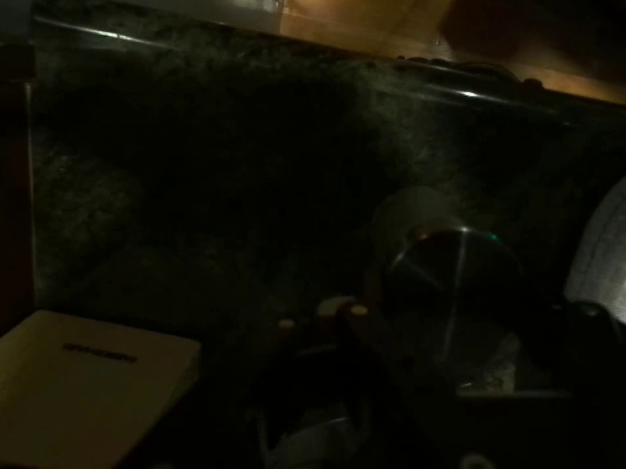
pixel x=88, y=436 → the wooden block at pixel x=71, y=391 length (cm):
3.2
pixel x=242, y=368 to pixel x=308, y=92 straight line (cm):
19.3
distance camera to the wooden block at pixel x=71, y=391 (cm):
25.2
